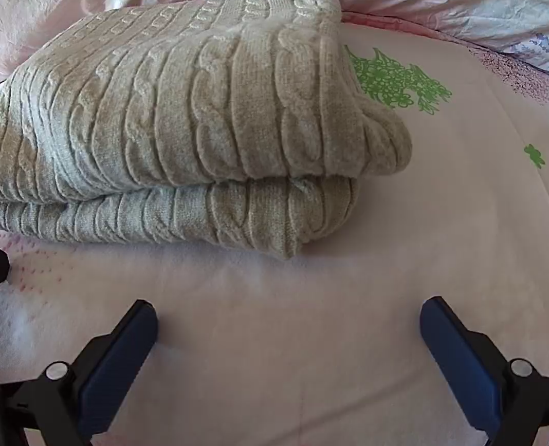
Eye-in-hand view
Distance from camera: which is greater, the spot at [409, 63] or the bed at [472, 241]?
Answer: The spot at [409, 63].
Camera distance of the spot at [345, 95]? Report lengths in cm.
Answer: About 8.8 cm.
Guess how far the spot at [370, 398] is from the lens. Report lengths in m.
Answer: About 0.090 m.
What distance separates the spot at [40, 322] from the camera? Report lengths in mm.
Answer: About 105 mm.
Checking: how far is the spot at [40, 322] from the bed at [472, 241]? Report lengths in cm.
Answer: About 19.3 cm.
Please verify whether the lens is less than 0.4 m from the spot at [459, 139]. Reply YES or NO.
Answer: YES.
